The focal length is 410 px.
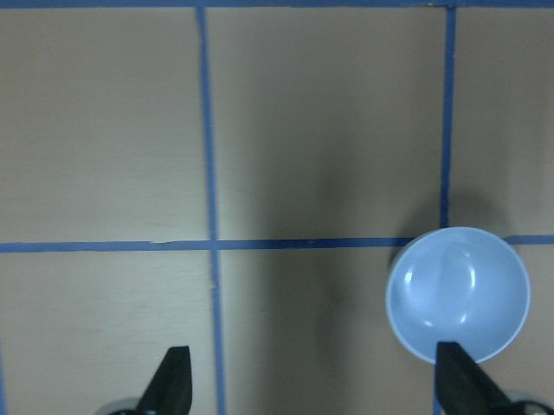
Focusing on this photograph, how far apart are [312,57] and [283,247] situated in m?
0.193

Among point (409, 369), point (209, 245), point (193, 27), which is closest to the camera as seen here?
point (193, 27)

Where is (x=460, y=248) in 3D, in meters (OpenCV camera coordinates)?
(0.185, 0.044, 0.424)

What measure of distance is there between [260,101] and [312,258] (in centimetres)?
17.0

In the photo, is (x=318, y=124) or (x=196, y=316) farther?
(x=196, y=316)

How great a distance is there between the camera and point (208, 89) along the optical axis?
0.395 meters

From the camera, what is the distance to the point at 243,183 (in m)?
0.413

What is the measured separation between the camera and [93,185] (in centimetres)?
40.9

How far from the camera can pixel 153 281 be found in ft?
1.401

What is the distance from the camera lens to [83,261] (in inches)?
16.61

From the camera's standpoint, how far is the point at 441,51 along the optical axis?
395mm

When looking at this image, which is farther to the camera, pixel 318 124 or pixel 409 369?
pixel 409 369

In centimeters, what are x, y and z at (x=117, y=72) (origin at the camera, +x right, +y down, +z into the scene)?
(-16.1, -13.0, 39.0)

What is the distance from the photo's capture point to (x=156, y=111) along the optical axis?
39.8 centimetres

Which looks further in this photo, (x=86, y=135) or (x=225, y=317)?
(x=225, y=317)

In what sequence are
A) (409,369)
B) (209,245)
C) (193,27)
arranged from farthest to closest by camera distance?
(409,369) → (209,245) → (193,27)

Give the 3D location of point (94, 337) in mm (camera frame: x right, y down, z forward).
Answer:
(-204, 142, 437)

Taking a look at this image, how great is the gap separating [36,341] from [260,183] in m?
0.298

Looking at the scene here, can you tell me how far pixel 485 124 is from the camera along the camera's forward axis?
1.340 ft

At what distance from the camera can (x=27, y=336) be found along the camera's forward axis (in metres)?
0.435

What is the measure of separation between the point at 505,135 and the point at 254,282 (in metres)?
0.299

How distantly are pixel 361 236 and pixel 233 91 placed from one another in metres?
0.198

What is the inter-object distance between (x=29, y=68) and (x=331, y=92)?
0.959 feet
